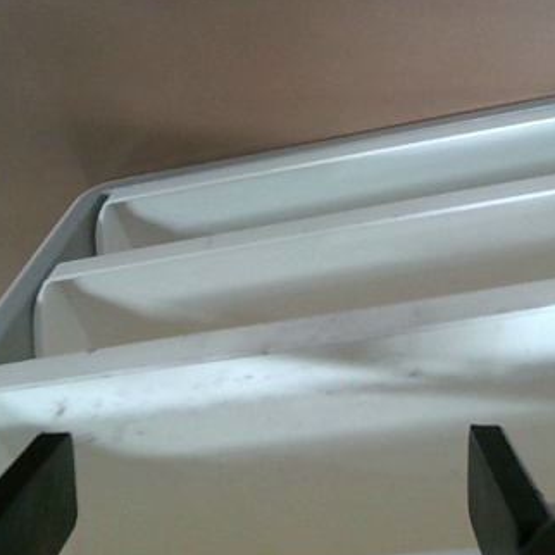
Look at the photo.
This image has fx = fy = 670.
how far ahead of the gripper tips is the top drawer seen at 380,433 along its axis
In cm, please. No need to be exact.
3 cm
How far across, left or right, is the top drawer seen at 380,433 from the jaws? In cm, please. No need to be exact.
3 cm to the right
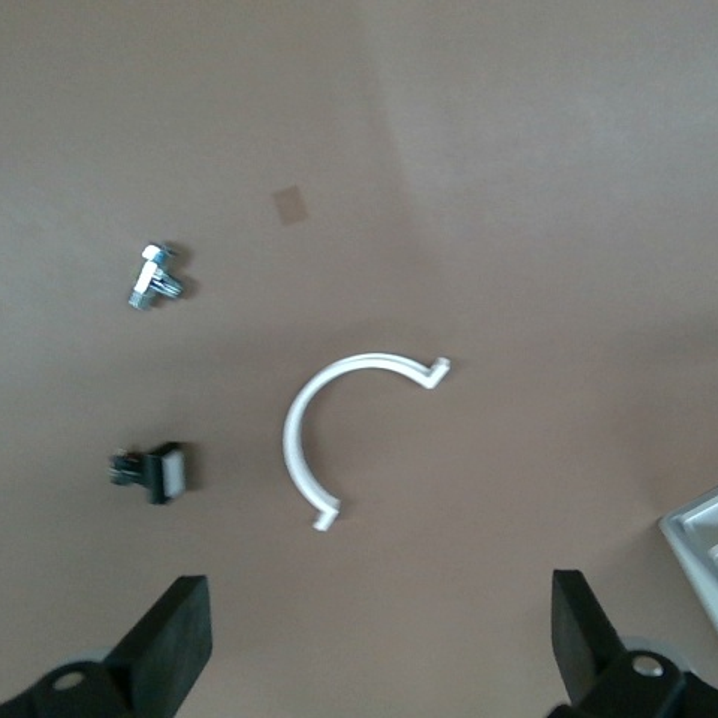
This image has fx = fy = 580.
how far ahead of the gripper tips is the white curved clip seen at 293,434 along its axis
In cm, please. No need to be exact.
36 cm
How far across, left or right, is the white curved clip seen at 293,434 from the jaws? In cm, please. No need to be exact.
11 cm to the left
